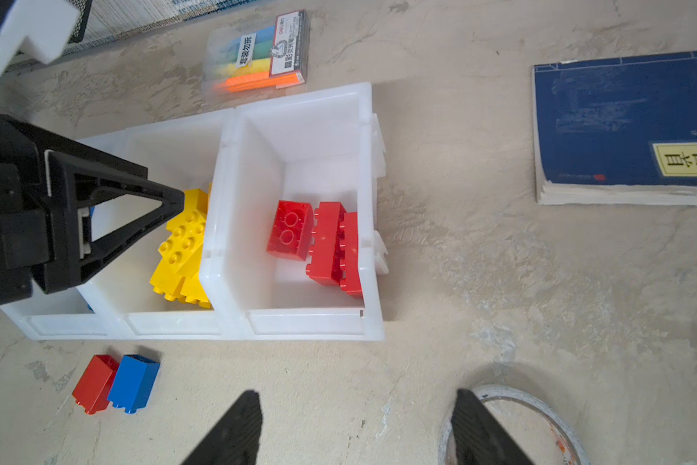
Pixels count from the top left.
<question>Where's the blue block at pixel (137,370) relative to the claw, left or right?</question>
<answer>left</answer>
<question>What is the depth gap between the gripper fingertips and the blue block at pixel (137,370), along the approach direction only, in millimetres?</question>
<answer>149 millimetres</answer>
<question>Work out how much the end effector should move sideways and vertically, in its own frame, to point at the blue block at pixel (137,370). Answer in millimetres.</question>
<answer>203 millimetres left, then 152 millimetres down</answer>
